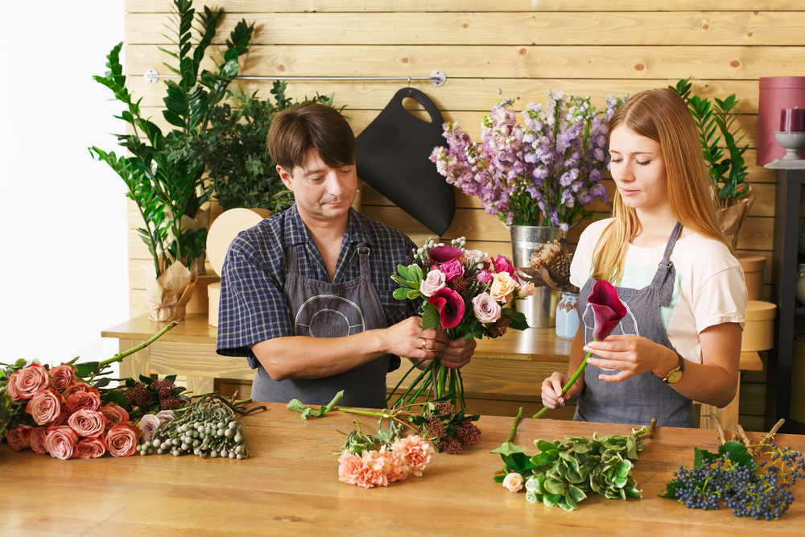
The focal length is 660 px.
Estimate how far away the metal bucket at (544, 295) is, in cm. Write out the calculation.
Edges: (535, 225), (535, 327)
Real size: about 38.5 cm
Size in the image = 327 - 225 = 102 px
Distance from the camera = focal length * real size / size in the image = 660 * 38.5 / 102 = 249.1 cm
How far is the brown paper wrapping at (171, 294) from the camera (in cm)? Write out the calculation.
Edges: (174, 261), (174, 320)
Real size: about 23.6 cm
Size in the image = 320 - 261 = 59 px
Distance from the camera = focal length * real size / size in the image = 660 * 23.6 / 59 = 264.0 cm
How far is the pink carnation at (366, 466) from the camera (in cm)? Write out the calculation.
Edges: (338, 470), (389, 470)
Real size: about 8.5 cm
Size in the image = 389 - 338 = 51 px
Distance from the camera = focal length * real size / size in the image = 660 * 8.5 / 51 = 110.0 cm
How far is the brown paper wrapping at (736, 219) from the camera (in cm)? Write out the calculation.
Edges: (750, 185), (729, 243)
Real size: about 22.1 cm
Size in the image = sqrt((750 - 729)^2 + (243 - 185)^2) = 62 px
Distance from the camera = focal length * real size / size in the image = 660 * 22.1 / 62 = 235.3 cm
